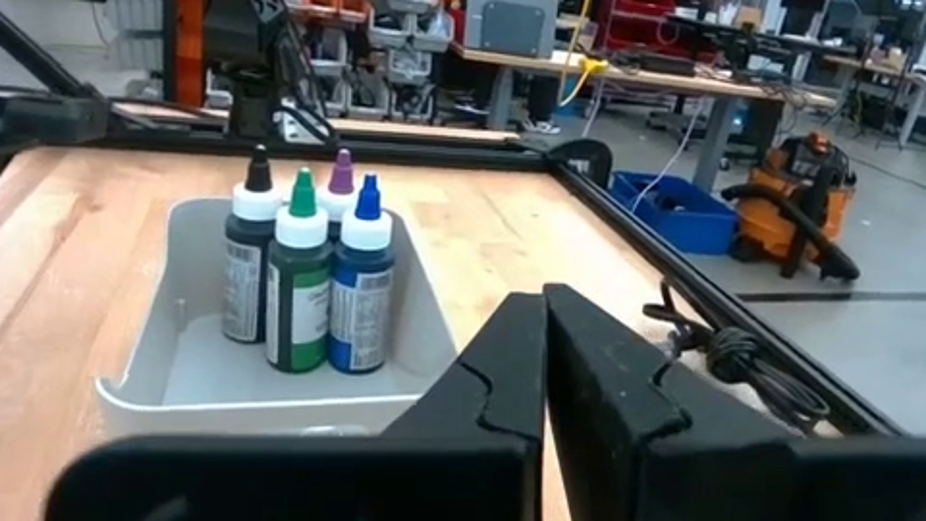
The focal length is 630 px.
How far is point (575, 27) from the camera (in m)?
2.567
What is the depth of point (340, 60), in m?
2.223
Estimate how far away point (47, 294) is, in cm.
39.6
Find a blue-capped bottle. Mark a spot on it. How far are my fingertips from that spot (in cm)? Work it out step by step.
Where the fingertips would meet: at (541, 307), depth ≈ 10.9 cm
Blue-capped bottle: at (365, 247), depth ≈ 33.9 cm
Forward = object depth - fingertip depth = 33.9 - 10.9 = 23.0 cm
Right of the fingertips ≈ -7.3 cm
Down from the fingertips ≈ 0.7 cm
Total distance = sqrt(forward^2 + right^2 + down^2) = sqrt(23.0^2 + (-7.3)^2 + 0.7^2) = 24.1 cm
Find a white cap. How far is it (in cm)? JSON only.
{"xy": [253, 205], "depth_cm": 34.8}
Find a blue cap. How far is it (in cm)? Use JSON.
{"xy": [369, 195], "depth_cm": 33.8}
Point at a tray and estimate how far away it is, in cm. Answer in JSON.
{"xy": [201, 386], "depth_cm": 33.7}
